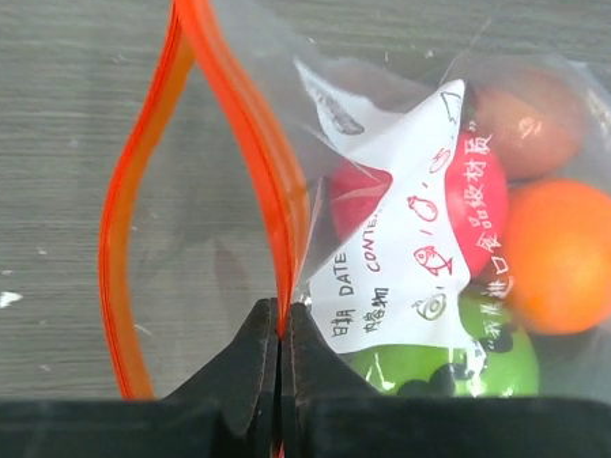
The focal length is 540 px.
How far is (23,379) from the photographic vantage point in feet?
0.809

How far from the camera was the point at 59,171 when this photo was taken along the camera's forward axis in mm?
258

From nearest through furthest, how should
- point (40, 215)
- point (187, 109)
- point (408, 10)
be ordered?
point (40, 215) → point (187, 109) → point (408, 10)

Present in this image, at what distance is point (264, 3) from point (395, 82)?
8.3 centimetres

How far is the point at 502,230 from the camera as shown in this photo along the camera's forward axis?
252 mm

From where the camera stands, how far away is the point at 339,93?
0.957 ft

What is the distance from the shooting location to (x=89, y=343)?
25.5 cm

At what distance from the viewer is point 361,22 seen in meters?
0.302

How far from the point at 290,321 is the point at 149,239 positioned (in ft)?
0.526

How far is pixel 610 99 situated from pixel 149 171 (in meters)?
0.281

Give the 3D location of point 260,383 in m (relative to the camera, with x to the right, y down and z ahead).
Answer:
(-0.007, 0.026, 0.087)

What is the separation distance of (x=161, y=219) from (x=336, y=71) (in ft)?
0.406

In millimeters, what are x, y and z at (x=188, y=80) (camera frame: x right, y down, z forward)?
(-61, -77, 277)

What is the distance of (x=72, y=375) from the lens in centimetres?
25.2

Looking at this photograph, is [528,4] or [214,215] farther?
[528,4]

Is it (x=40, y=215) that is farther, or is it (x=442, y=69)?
(x=442, y=69)

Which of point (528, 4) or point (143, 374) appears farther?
point (528, 4)

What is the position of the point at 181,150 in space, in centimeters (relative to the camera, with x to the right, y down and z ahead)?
(-6.3, -4.0, 27.3)

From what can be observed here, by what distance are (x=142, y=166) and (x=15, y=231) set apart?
6.8 cm

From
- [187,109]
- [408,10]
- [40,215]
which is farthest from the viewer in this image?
[408,10]

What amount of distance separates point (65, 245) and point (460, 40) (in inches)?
9.64

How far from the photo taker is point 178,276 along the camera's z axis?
0.878 ft

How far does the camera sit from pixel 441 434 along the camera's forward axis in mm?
33
